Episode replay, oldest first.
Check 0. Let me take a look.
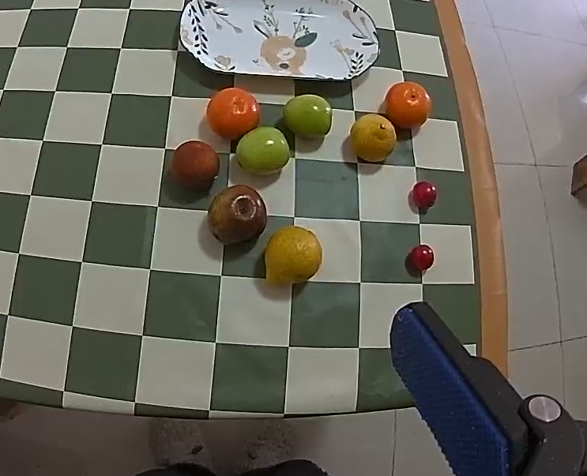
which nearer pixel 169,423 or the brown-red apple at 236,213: the brown-red apple at 236,213
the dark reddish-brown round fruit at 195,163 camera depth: 52.6cm
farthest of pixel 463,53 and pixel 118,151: pixel 463,53
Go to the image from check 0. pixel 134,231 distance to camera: 53.9cm
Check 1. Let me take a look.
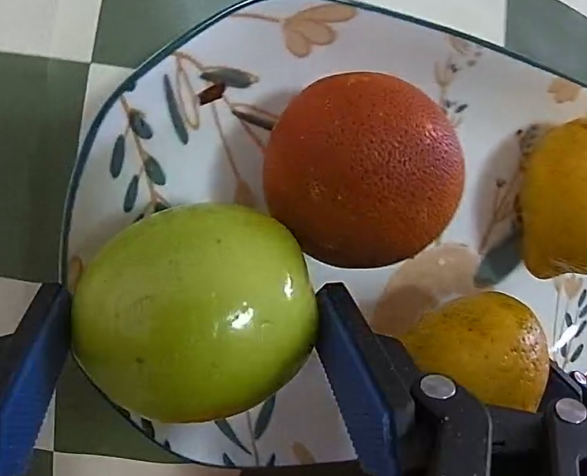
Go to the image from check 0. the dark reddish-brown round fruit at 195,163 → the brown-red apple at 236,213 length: 7.9cm
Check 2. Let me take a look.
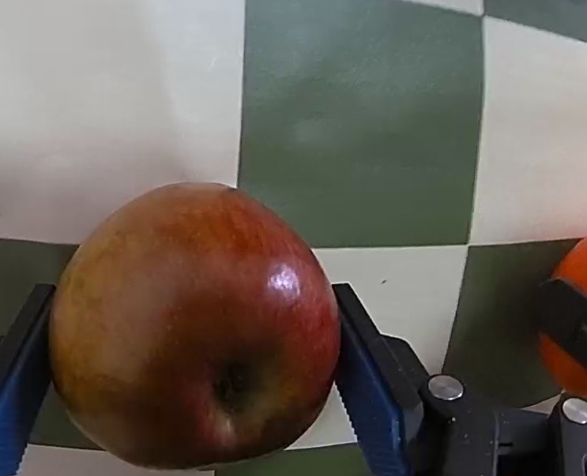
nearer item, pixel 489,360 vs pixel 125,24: pixel 125,24
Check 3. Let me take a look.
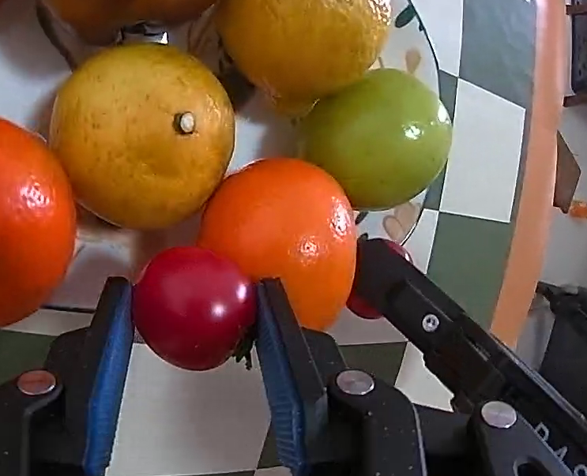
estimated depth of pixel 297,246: 13.8cm
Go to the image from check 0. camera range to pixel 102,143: 56.1cm
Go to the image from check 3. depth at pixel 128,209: 12.7cm
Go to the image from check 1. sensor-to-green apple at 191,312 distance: 9.8cm
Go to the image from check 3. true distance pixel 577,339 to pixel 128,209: 198.8cm
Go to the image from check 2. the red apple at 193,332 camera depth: 8.3cm
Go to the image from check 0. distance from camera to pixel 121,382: 49.3cm
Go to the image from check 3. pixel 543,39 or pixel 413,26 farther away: pixel 543,39
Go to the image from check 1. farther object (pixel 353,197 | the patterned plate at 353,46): the patterned plate at 353,46
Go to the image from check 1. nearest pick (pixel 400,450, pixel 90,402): pixel 400,450
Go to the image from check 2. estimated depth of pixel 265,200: 14.6cm
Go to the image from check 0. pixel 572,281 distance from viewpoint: 145.2cm
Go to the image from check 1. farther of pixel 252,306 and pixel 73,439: pixel 73,439
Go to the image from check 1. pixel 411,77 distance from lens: 15.5cm
